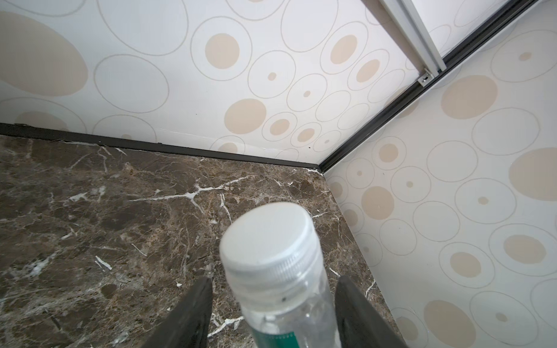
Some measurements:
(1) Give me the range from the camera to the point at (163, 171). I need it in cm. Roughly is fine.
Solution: approx. 38 cm
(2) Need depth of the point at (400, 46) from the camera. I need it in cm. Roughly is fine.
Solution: approx. 48 cm
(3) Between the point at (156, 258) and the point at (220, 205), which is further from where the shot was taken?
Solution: the point at (220, 205)
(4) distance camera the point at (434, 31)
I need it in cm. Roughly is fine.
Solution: approx. 47 cm
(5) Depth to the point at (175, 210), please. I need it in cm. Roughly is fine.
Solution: approx. 36 cm
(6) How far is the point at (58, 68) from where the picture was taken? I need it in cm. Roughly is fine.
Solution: approx. 27 cm
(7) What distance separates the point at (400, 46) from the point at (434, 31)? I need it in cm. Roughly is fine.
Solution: approx. 8 cm
